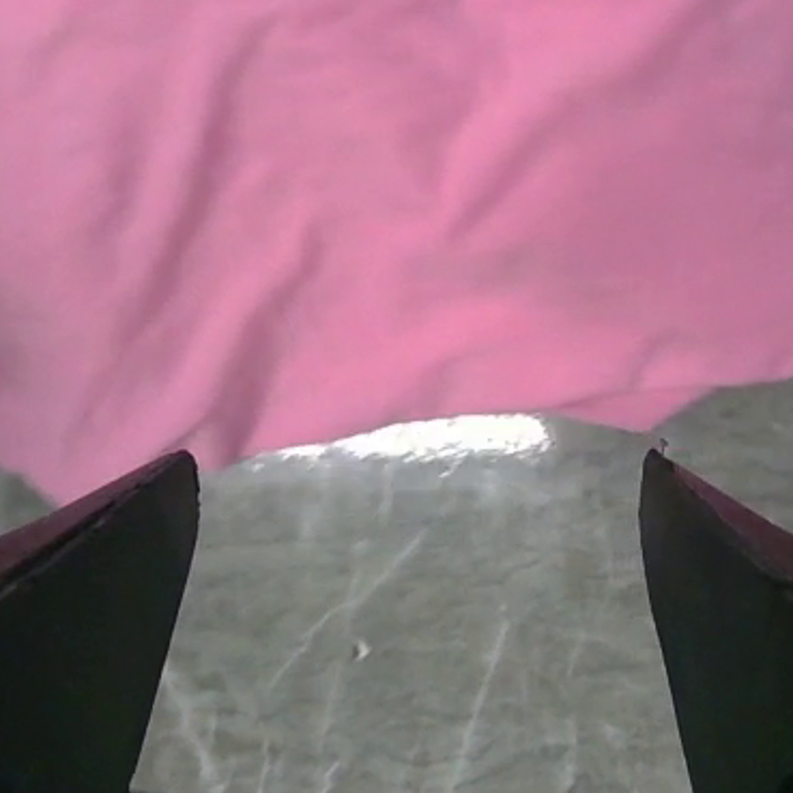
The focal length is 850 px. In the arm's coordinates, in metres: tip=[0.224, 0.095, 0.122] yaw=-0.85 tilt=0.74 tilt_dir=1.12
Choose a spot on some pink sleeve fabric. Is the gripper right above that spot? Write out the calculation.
Pink sleeve fabric: at (228, 162)
Where the gripper would land: (556, 366)
Offset right in the image: about -0.092 m
Offset up in the image: about 0.059 m
Image right, in the arm's axes = (cos(yaw), sin(yaw)) = (cos(-0.85), sin(-0.85)) = (0.660, -0.751)
Image up, in the arm's axes = (-sin(yaw), cos(yaw)) = (0.751, 0.660)
Move = offset right * image right + offset up * image up = -0.092 * (0.660, -0.751) + 0.059 * (0.751, 0.660) = (-0.016, 0.108) m
New position = tip + move = (0.224, 0.095) + (-0.016, 0.108) = (0.208, 0.203) m
Length of the move = sqrt((-0.016)^2 + 0.108^2) = 0.109 m
Lined up (within 0.02 m)? 0.109 >= 0.02, so no
